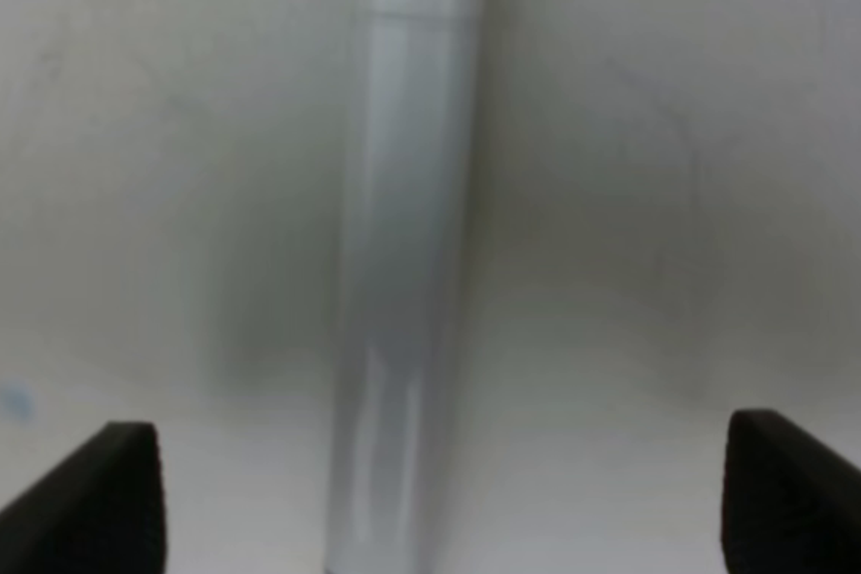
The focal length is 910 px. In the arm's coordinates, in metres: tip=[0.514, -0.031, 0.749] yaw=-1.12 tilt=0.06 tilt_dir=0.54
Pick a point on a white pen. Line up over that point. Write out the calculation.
White pen: at (403, 241)
Spot straight below the gripper: (442, 385)
Offset right in the picture ~ -0.006 m
Offset up in the picture ~ 0.023 m
Picture right, in the arm's axes = (cos(yaw), sin(yaw)) = (cos(-1.12), sin(-1.12)) = (0.436, -0.900)
Picture up, in the arm's axes = (-sin(yaw), cos(yaw)) = (0.900, 0.436)
Move = offset right * picture right + offset up * picture up = -0.006 * (0.436, -0.900) + 0.023 * (0.900, 0.436) = (0.018, 0.015) m
Goal = tip + move = (0.514, -0.031) + (0.018, 0.015) = (0.532, -0.016) m
Distance to move = sqrt(0.018**2 + 0.015**2) = 0.023 m
Lined up to begin with (within 0.02 m)? 0.023 >= 0.02, so no
